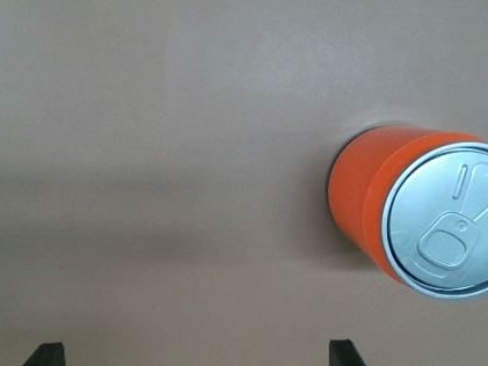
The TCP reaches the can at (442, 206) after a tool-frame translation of 23cm right, 0cm up and 28cm forward.
